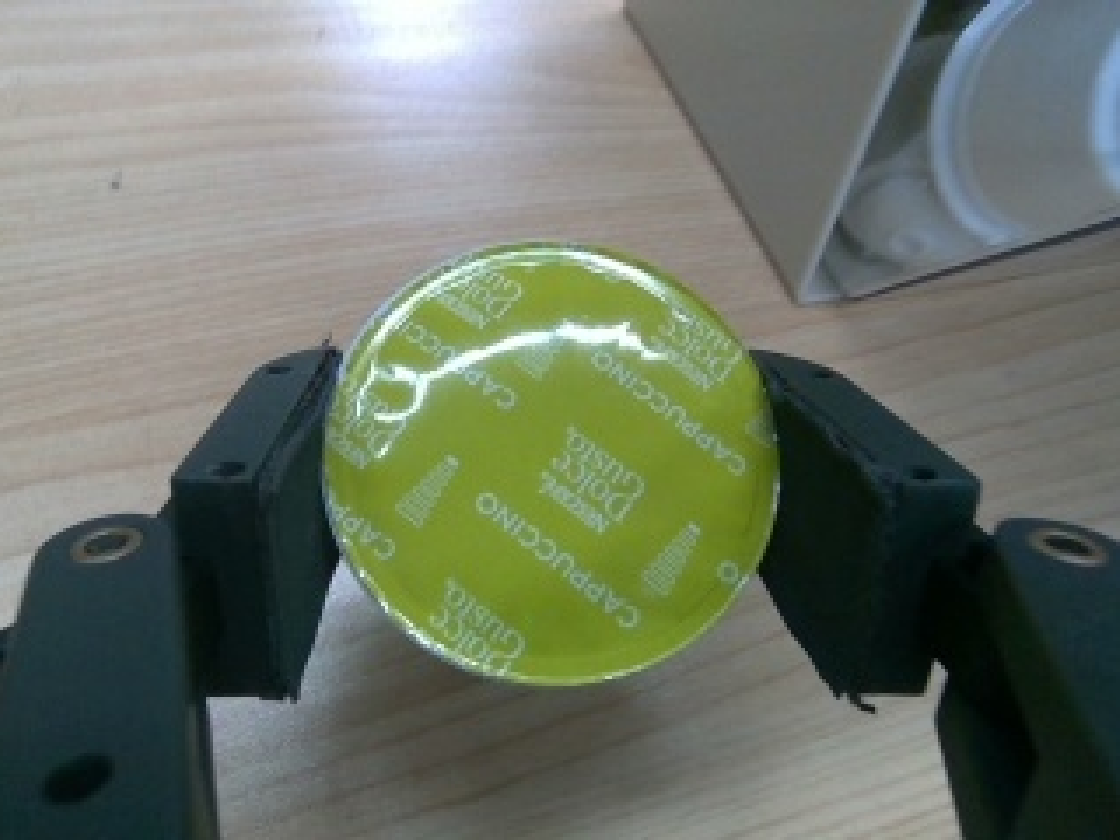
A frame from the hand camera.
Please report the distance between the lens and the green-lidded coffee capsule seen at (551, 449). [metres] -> ~0.089 metres
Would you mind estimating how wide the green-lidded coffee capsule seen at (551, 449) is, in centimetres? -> ~5.4 centimetres
